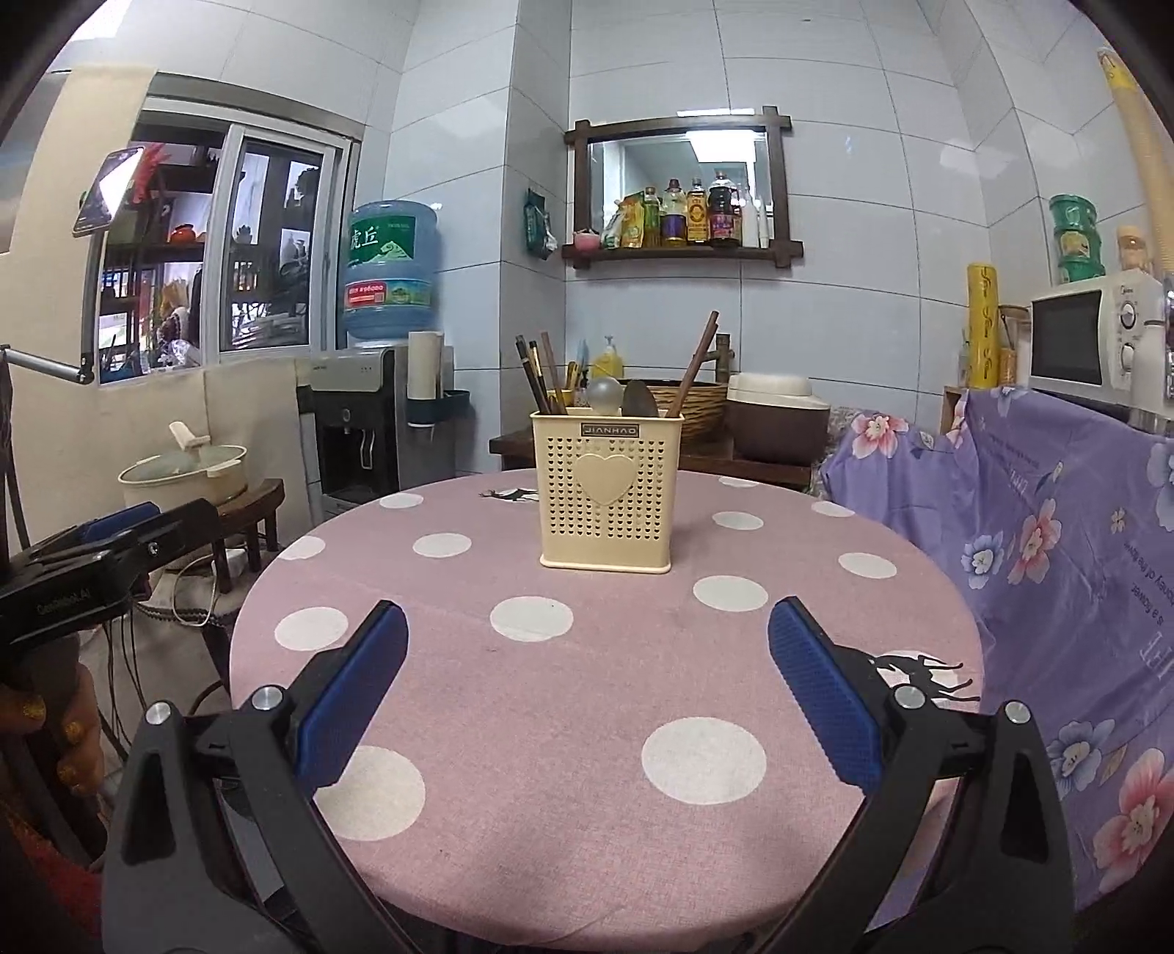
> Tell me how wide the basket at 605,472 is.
About 12.9 centimeters
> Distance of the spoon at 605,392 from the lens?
About 43.9 centimeters
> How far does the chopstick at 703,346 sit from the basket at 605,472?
About 16.5 centimeters
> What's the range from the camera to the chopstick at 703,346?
About 43.7 centimeters
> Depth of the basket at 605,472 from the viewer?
About 41.9 centimeters
